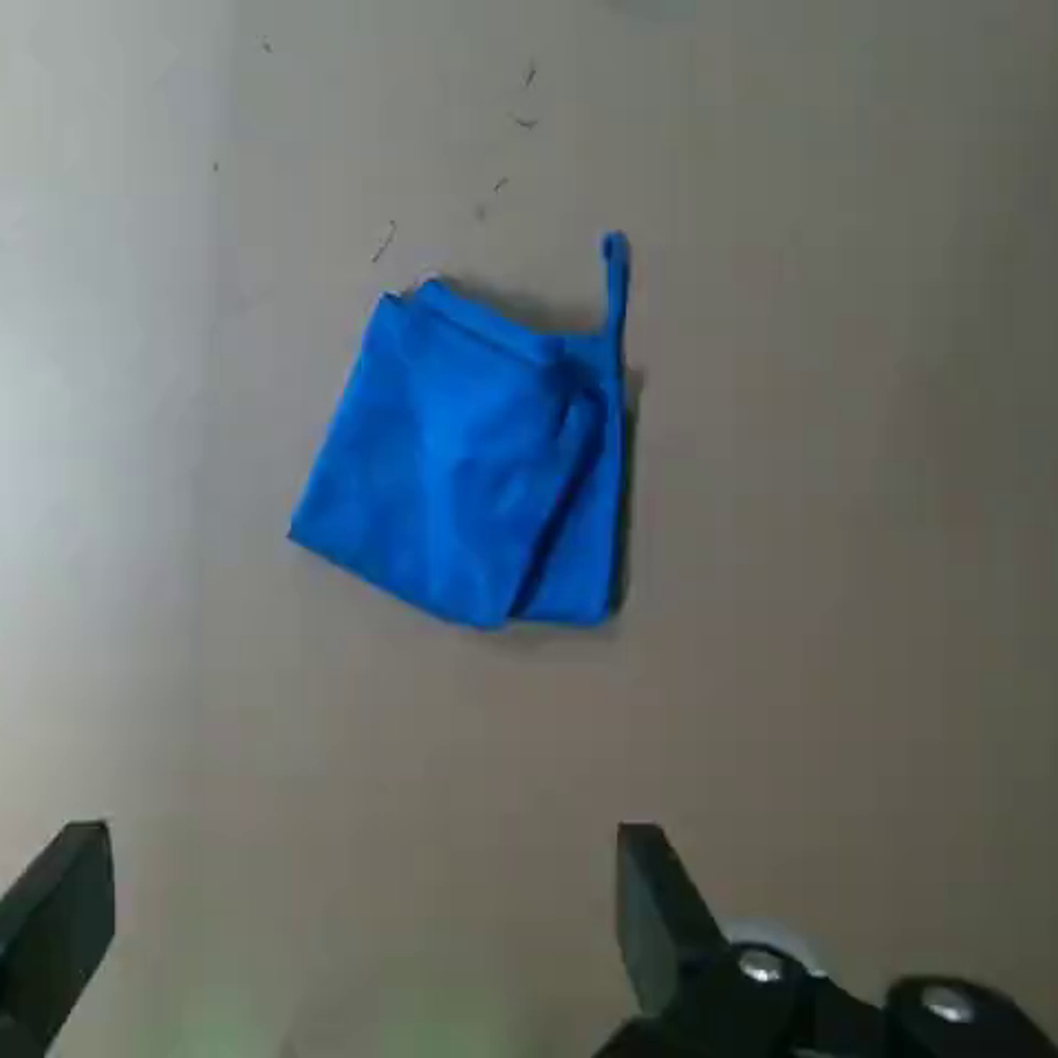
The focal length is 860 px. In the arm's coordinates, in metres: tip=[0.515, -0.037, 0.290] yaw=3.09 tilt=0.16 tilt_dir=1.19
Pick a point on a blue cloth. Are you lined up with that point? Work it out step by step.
Blue cloth: pixel (470, 459)
Going straight down, the gripper lands at: (430, 497)
Gap right in the picture ≈ 0.019 m
Gap up in the picture ≈ 0.019 m
Picture right, in the arm's axes = (cos(yaw), sin(yaw)) = (cos(3.09), sin(3.09)) = (-0.999, 0.052)
Picture up, in the arm's axes = (-sin(yaw), cos(yaw)) = (-0.052, -0.999)
Move = gap right · picture right + gap up · picture up = 0.019 · (-0.999, 0.052) + 0.019 · (-0.052, -0.999) = (-0.020, -0.018) m
Goal = tip + move = (0.515, -0.037) + (-0.020, -0.018) = (0.495, -0.055) m
Length of the move = √((-0.020)² + (-0.018)²) = 0.027 m
Lined up (within 0.02 m)? 0.027 ≥ 0.02, so no
